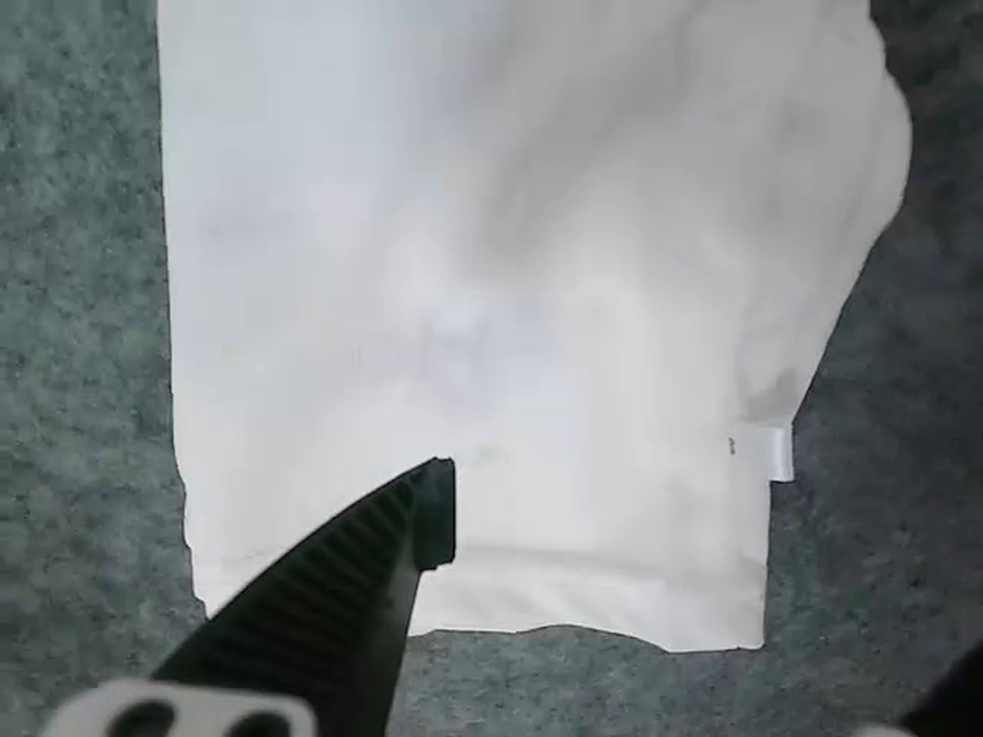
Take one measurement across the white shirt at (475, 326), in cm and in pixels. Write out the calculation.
Actual span: about 16.5 cm
Edges: (171, 326), (833, 326)
Span in the image = 833 - 171 = 662 px
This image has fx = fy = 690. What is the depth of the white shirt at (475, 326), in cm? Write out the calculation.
Depth = focal length * actual span / span in the image = 690 * 16.5 / 662 = 17.2 cm
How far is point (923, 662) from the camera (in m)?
0.212
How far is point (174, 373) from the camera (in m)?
0.183
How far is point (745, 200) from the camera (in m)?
0.150
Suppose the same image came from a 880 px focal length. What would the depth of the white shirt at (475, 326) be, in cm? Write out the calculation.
Depth = focal length * actual span / span in the image = 880 * 16.5 / 662 = 21.9 cm
